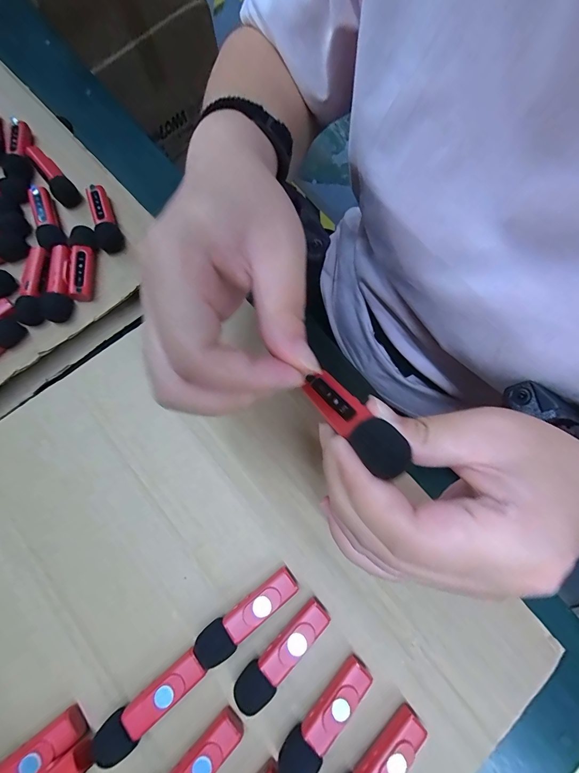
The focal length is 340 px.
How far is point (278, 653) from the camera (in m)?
0.189
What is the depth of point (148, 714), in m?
0.181
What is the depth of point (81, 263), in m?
0.277
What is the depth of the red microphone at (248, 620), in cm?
20.1
